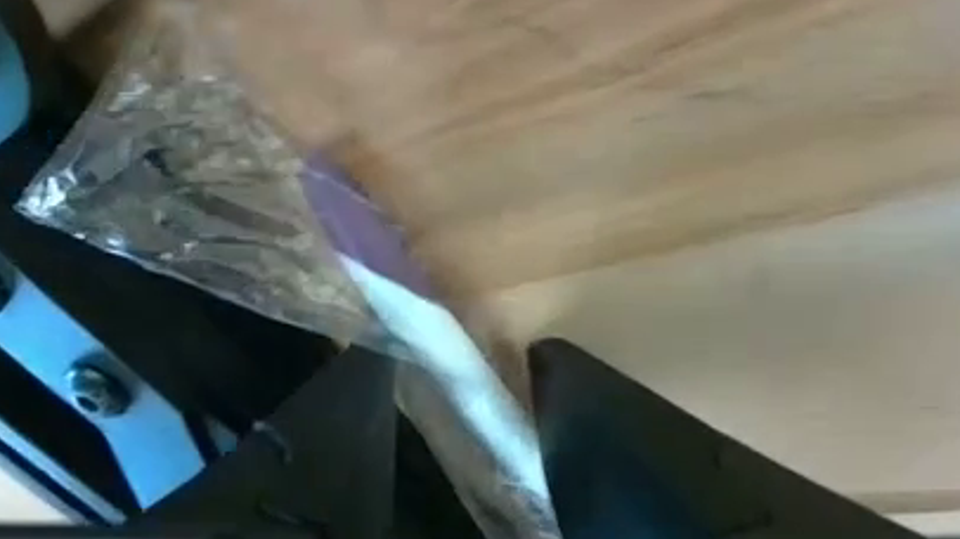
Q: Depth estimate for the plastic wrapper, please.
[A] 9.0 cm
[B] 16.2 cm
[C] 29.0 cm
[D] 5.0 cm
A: [A] 9.0 cm
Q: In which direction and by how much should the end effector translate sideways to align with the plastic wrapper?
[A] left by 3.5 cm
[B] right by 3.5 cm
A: [A] left by 3.5 cm
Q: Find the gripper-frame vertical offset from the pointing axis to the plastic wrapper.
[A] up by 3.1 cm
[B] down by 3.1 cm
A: [A] up by 3.1 cm
